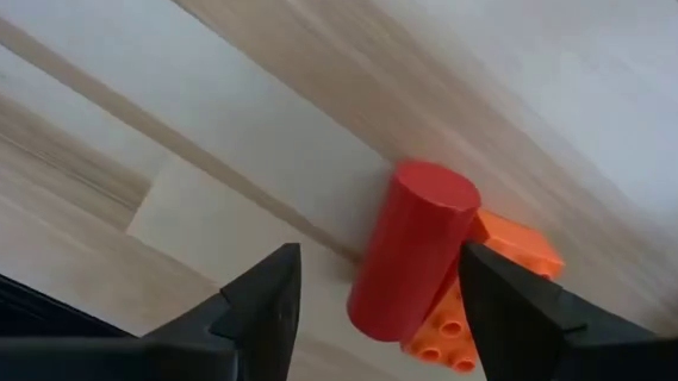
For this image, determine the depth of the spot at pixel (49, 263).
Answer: approximately 170 millimetres
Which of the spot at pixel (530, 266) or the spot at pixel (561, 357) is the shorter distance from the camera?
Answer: the spot at pixel (561, 357)
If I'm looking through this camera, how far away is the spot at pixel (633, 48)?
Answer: approximately 120 millimetres
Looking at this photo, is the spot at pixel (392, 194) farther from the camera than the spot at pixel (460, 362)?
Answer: no
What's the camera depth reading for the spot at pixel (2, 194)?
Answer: approximately 152 millimetres
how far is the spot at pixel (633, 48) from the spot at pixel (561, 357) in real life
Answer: approximately 109 millimetres
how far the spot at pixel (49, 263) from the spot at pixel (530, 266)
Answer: approximately 200 millimetres
